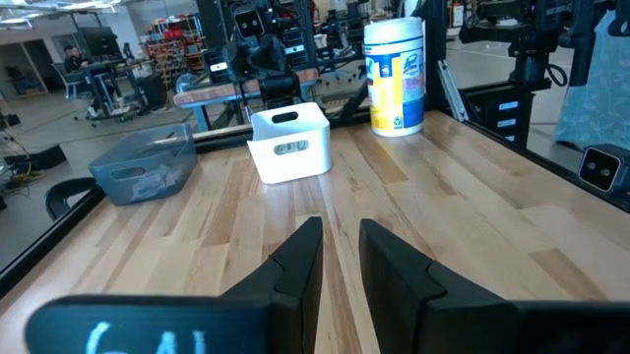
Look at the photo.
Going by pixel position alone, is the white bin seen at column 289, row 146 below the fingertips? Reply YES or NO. NO
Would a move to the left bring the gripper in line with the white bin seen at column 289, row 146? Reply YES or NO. YES
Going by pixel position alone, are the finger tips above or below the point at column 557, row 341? above
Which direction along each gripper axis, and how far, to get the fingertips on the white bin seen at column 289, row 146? left: 2.2 inches / down: 2.7 inches / forward: 16.0 inches
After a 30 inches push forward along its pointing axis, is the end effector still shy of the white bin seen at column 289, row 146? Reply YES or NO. NO
